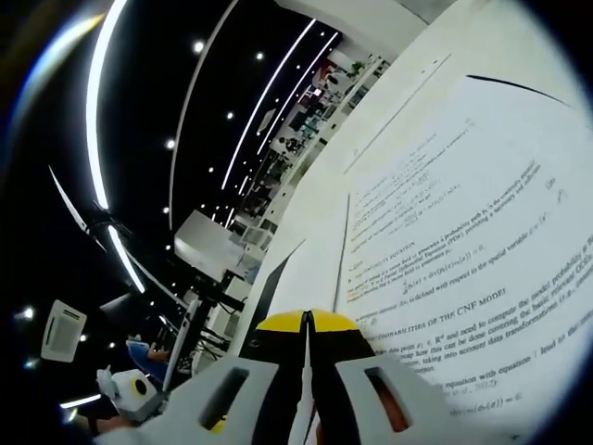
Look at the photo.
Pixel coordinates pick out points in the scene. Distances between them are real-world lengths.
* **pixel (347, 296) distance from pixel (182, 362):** 0.474 m
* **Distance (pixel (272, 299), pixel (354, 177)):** 0.242 m
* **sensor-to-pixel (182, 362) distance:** 0.326 m
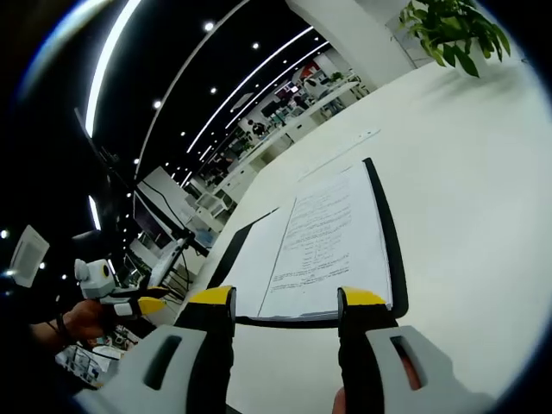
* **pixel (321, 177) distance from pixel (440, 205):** 0.323 m
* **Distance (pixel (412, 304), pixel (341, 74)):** 6.011 m
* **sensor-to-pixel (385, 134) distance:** 0.371 m
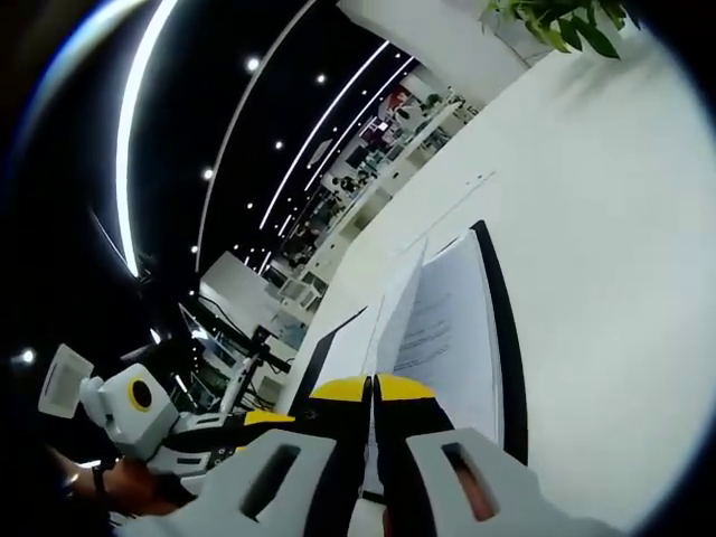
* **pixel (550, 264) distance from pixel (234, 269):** 5.190 m
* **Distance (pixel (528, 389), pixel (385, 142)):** 5.148 m
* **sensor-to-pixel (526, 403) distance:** 0.108 m
